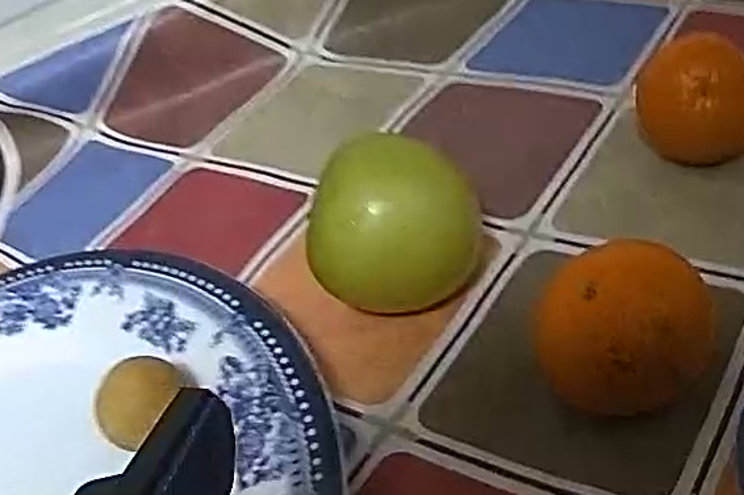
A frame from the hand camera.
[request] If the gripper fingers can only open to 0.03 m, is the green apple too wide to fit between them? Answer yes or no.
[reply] Yes.
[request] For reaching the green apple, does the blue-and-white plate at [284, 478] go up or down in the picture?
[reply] Up.
